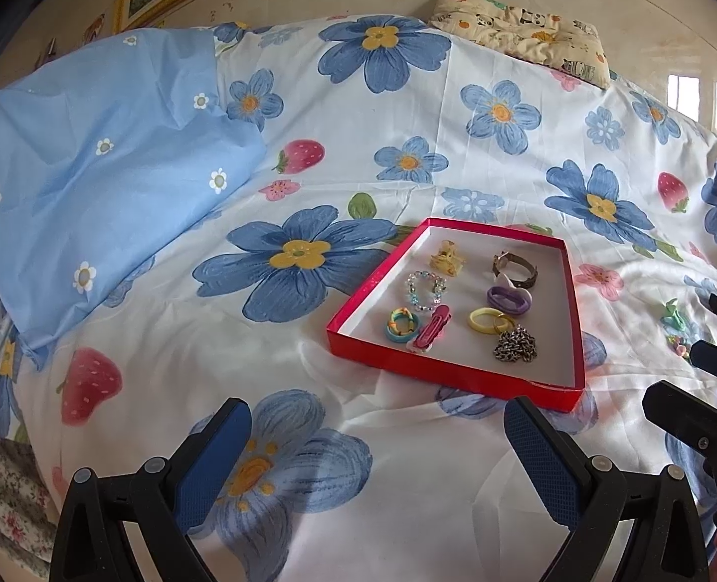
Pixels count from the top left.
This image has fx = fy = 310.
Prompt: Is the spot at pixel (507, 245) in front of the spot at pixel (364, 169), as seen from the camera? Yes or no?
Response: Yes.

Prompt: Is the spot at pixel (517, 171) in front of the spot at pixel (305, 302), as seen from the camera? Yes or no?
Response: No.

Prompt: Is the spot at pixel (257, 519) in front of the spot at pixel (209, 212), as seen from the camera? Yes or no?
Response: Yes.

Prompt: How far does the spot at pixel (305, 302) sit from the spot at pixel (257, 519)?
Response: 0.234 m.

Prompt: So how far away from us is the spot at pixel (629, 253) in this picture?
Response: 0.373 m.

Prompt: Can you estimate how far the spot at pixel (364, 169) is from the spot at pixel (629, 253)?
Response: 0.532 m.

